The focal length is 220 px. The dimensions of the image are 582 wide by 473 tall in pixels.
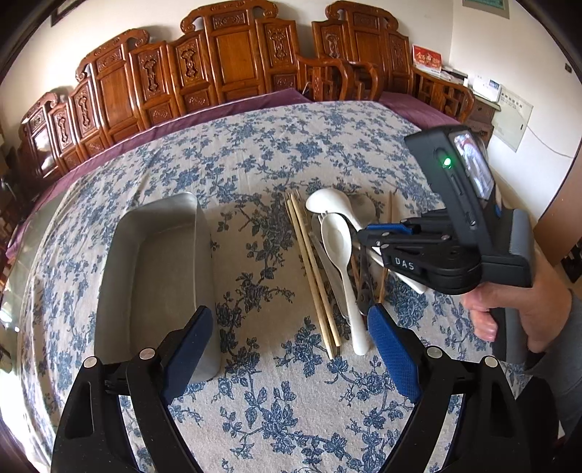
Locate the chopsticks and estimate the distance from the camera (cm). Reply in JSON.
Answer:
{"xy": [312, 273], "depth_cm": 23.0}

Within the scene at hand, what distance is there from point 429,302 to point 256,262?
0.653 feet

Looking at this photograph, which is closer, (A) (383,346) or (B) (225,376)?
(A) (383,346)

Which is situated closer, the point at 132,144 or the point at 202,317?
the point at 202,317

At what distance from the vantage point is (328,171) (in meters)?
0.345

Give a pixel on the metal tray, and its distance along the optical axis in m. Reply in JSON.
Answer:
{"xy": [152, 275], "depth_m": 0.239}

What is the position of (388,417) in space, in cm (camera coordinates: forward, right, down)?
(14.2, 8.7, 15.1)

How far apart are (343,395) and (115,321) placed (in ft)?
0.789

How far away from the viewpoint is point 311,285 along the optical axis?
0.730 ft

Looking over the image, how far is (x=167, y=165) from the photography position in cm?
39.9

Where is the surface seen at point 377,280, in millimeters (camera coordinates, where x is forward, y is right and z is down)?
(227, 93, 35)

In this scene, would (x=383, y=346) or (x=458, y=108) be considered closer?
(x=383, y=346)

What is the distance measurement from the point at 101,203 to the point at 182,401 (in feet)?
1.436

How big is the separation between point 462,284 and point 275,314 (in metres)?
0.165

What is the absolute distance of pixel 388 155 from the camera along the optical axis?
378 millimetres

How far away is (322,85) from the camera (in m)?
0.773

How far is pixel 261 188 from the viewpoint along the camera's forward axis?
324 millimetres

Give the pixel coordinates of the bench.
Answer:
[233,58]

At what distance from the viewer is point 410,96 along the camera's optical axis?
106.2 cm

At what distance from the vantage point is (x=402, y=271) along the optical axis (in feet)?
0.482
